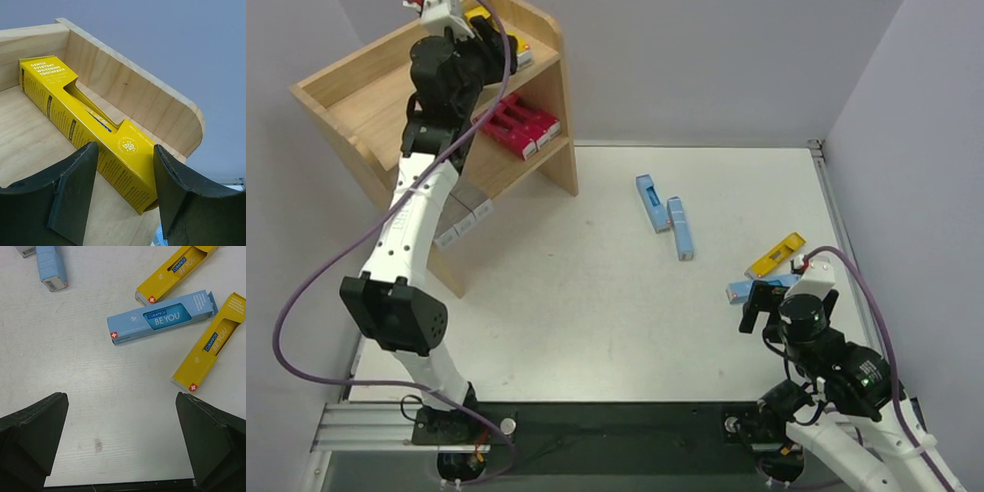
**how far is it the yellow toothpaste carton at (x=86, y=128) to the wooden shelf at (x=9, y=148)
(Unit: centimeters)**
Best guess: 6 cm.

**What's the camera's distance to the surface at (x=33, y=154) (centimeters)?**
The camera is 16 cm from the surface at (x=33, y=154).

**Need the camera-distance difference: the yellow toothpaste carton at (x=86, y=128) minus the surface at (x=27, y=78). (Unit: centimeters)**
Close to -3 cm.

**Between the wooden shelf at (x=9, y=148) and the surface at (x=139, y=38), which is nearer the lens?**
That's the wooden shelf at (x=9, y=148).

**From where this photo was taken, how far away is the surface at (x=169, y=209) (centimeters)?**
9 cm from the camera.

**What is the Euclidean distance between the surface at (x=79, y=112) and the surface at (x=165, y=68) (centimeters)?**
roughly 28 cm

